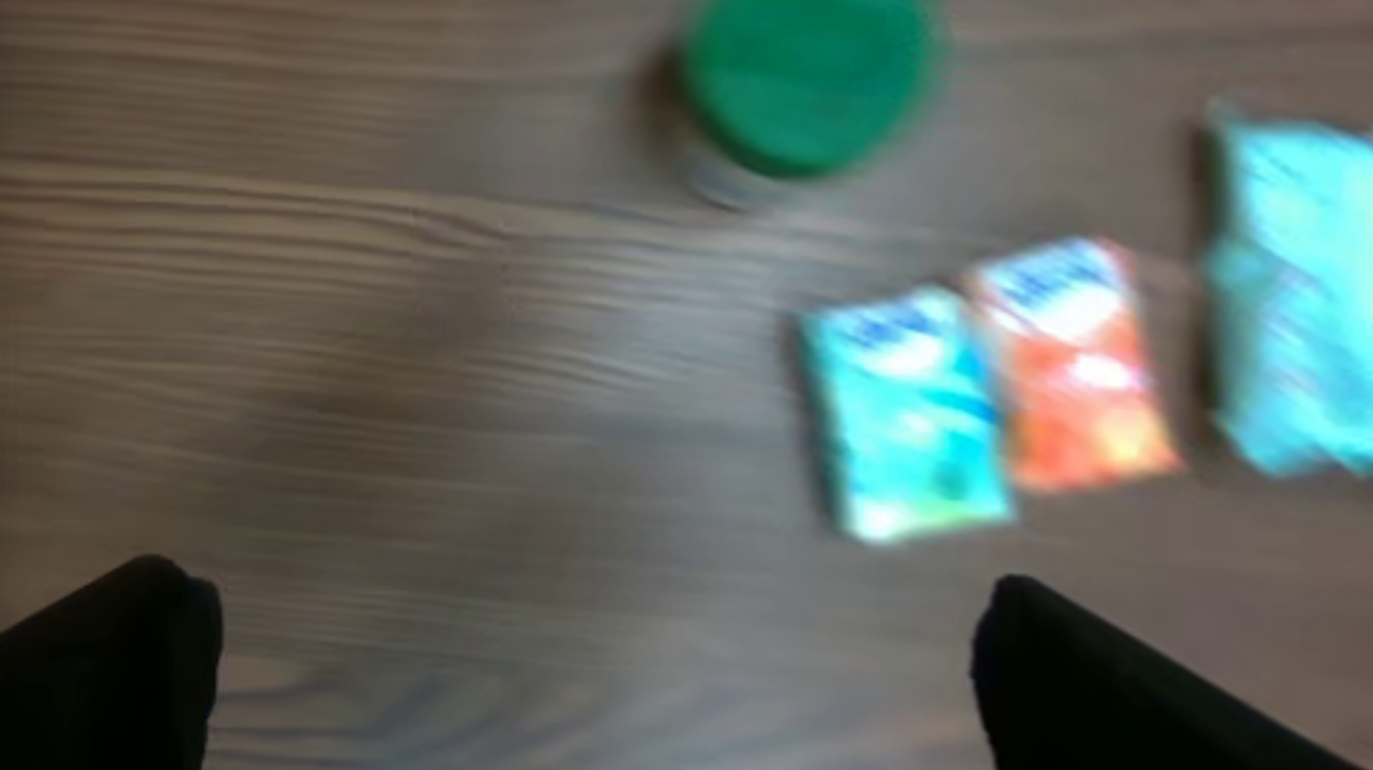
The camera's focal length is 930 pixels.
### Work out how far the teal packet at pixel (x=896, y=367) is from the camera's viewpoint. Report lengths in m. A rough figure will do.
about 0.29 meters

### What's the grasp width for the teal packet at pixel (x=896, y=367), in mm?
about 53 millimeters

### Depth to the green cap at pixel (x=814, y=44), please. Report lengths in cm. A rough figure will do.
about 24 centimeters

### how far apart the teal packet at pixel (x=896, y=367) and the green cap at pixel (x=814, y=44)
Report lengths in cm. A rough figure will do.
about 11 centimeters

